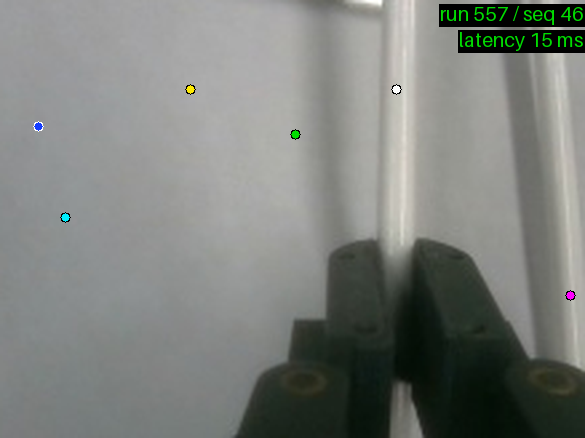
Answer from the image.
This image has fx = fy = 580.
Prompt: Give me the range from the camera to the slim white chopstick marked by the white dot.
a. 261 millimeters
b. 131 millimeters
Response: b

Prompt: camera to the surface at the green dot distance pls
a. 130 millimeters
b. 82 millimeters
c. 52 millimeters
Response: a

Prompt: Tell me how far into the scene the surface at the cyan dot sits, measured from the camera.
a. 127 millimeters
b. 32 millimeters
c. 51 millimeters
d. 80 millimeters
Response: a

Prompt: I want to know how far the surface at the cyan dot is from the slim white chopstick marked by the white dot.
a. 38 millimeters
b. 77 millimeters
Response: b

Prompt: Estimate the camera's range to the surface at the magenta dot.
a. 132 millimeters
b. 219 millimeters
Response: a

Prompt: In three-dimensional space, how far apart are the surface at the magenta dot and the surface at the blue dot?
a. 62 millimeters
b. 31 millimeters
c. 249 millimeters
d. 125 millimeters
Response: d

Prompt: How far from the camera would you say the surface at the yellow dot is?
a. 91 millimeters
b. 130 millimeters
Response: b

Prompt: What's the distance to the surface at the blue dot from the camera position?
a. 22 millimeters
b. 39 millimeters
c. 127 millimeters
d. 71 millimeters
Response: c

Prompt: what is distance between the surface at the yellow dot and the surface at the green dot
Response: 24 millimeters

